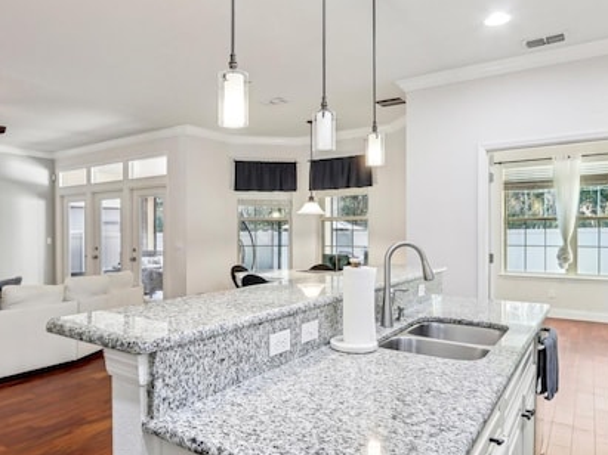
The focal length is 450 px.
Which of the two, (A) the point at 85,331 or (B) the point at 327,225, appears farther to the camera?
(B) the point at 327,225

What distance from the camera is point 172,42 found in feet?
11.4

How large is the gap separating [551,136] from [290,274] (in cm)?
242

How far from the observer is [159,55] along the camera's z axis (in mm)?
3719

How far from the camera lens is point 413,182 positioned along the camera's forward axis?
14.5ft

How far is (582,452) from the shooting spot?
2.90m

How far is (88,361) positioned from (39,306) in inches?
32.7

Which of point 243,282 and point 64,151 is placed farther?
point 64,151

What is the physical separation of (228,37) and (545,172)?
5492mm

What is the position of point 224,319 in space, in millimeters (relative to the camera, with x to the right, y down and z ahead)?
(-240, 274, 1316)

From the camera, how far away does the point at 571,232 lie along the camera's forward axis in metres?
6.80

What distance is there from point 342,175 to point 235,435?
593 cm

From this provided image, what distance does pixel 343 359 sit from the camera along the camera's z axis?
1.63 meters

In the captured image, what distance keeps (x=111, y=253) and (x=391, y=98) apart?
514 centimetres

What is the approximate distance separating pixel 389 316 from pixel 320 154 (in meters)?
5.16

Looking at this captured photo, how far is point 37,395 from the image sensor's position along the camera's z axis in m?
3.43

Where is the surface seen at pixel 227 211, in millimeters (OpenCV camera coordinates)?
(-1192, -237, 6803)

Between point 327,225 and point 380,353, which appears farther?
point 327,225

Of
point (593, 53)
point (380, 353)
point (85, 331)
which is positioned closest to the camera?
point (85, 331)

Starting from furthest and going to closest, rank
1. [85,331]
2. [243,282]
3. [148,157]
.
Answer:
[148,157], [243,282], [85,331]

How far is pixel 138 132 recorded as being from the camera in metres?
6.55

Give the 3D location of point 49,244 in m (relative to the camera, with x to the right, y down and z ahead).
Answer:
(-4.76, 0.32, 8.07)

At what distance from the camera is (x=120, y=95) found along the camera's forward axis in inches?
188
